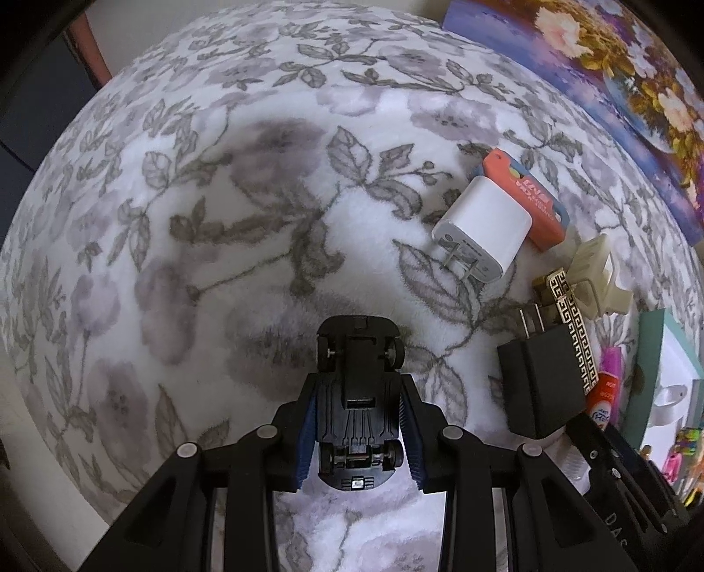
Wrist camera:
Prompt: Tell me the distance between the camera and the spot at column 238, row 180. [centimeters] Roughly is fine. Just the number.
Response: 14

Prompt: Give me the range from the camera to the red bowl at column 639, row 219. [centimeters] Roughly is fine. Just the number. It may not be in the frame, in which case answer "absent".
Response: absent

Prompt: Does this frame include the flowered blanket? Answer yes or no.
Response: Yes.

